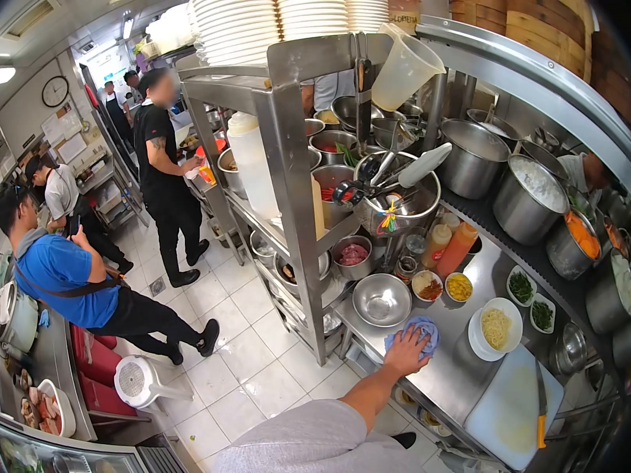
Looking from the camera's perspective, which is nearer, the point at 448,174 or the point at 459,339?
the point at 448,174

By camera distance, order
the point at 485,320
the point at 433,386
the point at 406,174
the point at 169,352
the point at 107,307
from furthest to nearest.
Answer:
the point at 169,352 > the point at 107,307 > the point at 485,320 > the point at 433,386 > the point at 406,174

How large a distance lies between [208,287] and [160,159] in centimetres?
106.4

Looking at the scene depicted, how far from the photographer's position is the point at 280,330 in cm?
155.3

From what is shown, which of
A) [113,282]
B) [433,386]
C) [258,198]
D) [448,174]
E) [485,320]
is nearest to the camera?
[448,174]

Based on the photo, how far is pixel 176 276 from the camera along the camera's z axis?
1.70 m

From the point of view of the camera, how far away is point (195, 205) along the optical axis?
151.5cm

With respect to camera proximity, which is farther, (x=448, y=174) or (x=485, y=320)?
(x=485, y=320)

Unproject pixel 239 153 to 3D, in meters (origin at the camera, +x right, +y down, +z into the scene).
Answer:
(-0.138, -0.154, 0.418)

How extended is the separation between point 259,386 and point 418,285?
46.28 inches

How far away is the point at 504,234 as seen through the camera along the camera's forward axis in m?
0.36

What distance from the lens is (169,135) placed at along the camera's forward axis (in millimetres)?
1087

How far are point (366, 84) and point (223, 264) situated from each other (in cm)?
184.0

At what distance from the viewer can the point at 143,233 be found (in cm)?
217.6

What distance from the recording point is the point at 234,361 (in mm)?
1405

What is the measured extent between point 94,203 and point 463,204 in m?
2.95

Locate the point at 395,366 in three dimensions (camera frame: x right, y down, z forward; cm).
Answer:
(21.7, 34.1, 55.7)

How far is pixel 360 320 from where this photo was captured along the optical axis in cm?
74.4

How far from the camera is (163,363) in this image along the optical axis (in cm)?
127.0

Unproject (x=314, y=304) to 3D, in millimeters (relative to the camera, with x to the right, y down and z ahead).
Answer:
(-1, 165, 583)

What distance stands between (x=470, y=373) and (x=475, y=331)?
137 millimetres

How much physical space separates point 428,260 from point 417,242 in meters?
0.10

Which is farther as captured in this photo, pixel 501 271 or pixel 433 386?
pixel 501 271
